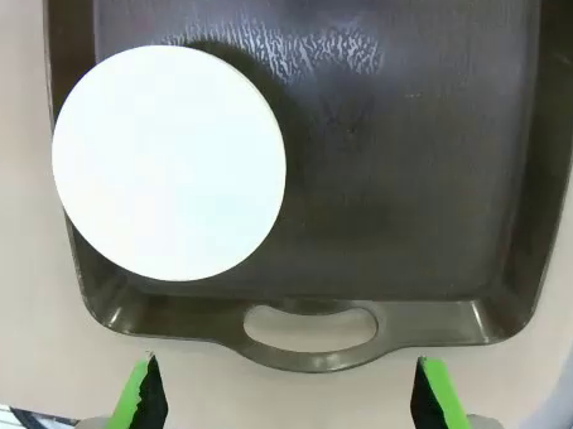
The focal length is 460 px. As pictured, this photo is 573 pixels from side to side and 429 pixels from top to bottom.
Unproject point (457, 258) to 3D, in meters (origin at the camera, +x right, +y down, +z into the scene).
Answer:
(0.109, 0.027, 0.277)

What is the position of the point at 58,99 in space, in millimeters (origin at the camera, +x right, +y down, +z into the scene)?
(-123, -64, 222)

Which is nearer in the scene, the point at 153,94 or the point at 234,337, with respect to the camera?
the point at 153,94

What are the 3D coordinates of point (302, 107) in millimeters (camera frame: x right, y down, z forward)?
(9, -58, 245)

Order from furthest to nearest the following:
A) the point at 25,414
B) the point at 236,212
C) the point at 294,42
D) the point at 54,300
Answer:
1. the point at 25,414
2. the point at 54,300
3. the point at 294,42
4. the point at 236,212

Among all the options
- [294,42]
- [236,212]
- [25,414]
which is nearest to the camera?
[236,212]

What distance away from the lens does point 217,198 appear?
209 mm

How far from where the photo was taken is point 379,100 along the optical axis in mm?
242

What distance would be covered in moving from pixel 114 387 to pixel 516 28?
1.252 ft

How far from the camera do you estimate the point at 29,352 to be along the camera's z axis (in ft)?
1.071

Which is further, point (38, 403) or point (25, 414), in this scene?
point (25, 414)

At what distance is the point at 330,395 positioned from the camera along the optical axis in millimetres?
329

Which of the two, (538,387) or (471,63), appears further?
(538,387)

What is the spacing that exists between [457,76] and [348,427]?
275 mm

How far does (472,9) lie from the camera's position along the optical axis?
21.8 cm

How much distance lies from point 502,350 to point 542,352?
38 mm

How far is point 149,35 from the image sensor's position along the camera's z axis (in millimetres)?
232

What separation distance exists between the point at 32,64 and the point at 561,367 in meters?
0.446

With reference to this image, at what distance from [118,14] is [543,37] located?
0.239 metres

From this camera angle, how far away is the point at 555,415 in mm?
1504

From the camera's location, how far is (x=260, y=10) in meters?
0.226

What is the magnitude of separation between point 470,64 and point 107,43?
20.1cm

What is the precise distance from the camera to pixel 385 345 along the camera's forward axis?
0.276 m
